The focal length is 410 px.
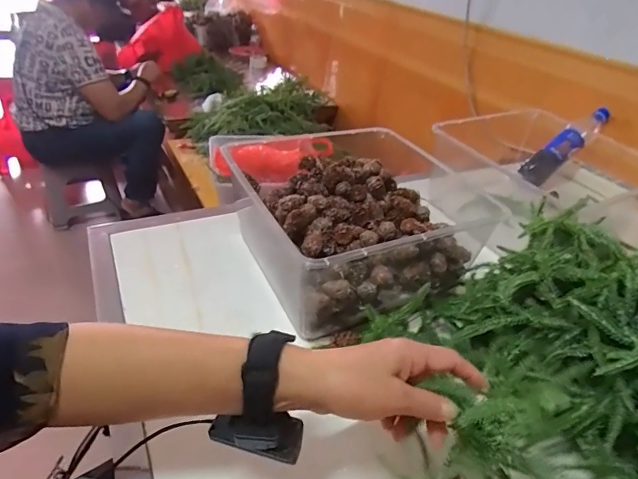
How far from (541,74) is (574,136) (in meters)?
0.374

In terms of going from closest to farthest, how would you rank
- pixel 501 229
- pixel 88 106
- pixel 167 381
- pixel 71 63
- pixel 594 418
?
pixel 167 381, pixel 594 418, pixel 501 229, pixel 71 63, pixel 88 106

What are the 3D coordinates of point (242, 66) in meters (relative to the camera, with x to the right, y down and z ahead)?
(-0.434, -0.978, 2.316)

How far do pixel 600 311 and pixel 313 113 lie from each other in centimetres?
168.0

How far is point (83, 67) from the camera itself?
4.853ft

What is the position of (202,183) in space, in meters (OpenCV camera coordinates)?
(-0.369, -0.176, 1.290)

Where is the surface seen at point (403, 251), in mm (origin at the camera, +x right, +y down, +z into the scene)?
(101, 14, 488)

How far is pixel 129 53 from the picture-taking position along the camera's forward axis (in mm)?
2156

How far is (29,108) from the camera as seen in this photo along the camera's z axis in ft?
5.012

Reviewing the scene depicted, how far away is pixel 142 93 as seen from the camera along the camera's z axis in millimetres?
1745

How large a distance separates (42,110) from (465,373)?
1798 millimetres

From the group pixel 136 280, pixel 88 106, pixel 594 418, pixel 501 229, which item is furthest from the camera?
pixel 88 106

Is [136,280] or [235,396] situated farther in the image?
[136,280]

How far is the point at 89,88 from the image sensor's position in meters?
1.513

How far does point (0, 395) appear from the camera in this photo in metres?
0.265

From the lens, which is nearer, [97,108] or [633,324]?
[633,324]

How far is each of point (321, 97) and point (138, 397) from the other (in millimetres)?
1765

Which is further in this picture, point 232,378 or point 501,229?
point 501,229

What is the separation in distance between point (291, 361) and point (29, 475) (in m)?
0.580

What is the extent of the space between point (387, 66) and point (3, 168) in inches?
78.46

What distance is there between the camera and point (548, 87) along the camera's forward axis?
1166 mm

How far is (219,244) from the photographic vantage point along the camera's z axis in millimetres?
674

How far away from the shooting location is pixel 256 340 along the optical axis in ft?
1.015
